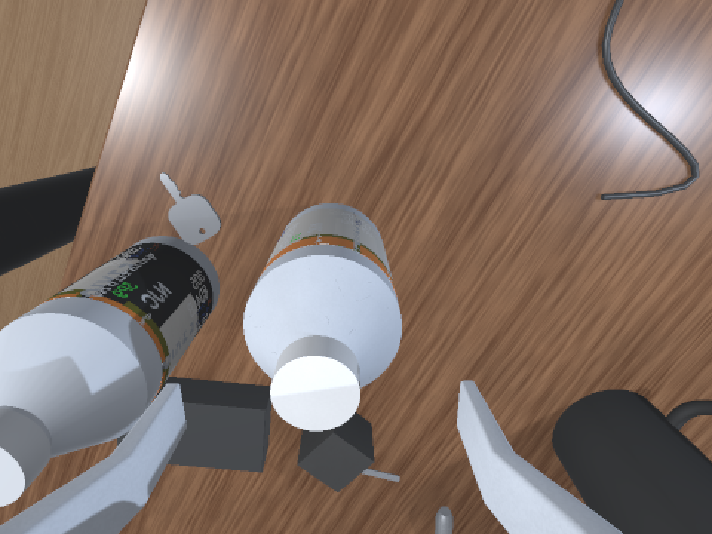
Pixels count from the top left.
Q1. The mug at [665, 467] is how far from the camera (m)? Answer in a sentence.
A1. From where the picture was taken, the mug at [665, 467] is about 0.250 m away.

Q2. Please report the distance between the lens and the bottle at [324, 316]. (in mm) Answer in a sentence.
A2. The camera sees the bottle at [324, 316] at a depth of 155 mm.

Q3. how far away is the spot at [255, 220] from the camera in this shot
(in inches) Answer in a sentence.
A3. The depth of the spot at [255, 220] is 10.5 in.

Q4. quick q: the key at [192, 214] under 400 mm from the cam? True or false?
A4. true

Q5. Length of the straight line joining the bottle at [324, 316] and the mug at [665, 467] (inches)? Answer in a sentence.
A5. The vector from the bottle at [324, 316] to the mug at [665, 467] has a length of 9.3 in.

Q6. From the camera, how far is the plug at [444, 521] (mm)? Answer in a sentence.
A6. The plug at [444, 521] has a depth from the camera of 342 mm.

